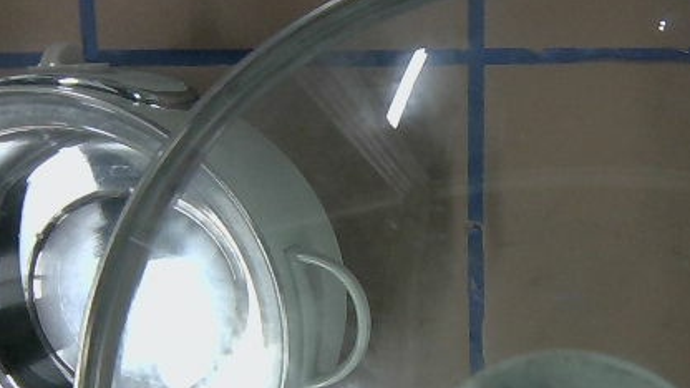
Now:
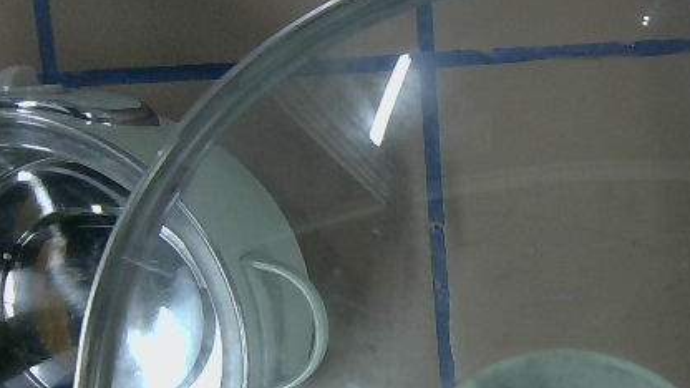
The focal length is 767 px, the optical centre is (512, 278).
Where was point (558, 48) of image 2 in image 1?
[608, 51]
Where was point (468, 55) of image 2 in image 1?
[517, 53]
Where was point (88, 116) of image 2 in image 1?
[137, 97]
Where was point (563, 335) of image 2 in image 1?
[597, 342]
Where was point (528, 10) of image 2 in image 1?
[580, 10]
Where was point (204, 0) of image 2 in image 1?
out of view
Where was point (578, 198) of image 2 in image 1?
[620, 203]
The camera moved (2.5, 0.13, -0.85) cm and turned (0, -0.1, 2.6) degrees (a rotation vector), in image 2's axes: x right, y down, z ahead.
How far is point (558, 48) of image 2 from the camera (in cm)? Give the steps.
Same point in image 1: (608, 51)
Lens distortion: small
With the camera's turn undone = (608, 51) rotated by (0, 0.1, -2.6) degrees = (599, 47)
Disparity in x = 599 - 558 = 41 px
Pixels from centre = 599 - 512 = 87 px
Depth = (focal length * move right - pixels from centre * move ahead) / disparity = (767 * 2.5 - 87 * (-0.85)) / 41 = (1917.5 - (-73.95)) / 41 = 1991.45 / 41 = 48.6 cm
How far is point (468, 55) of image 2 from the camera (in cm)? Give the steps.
Same point in image 1: (517, 53)
Lens distortion: small
With the camera's turn undone = (517, 53) rotated by (0, 0.1, -2.6) degrees = (508, 53)
Disparity in x = 508 - 468 = 40 px
Pixels from centre = 508 - 512 = -4 px
Depth = (focal length * move right - pixels from centre * move ahead) / disparity = (767 * 2.5 - (-4) * (-0.85)) / 40 = (1917.5 - 3.4) / 40 = 1914.1 / 40 = 47.9 cm
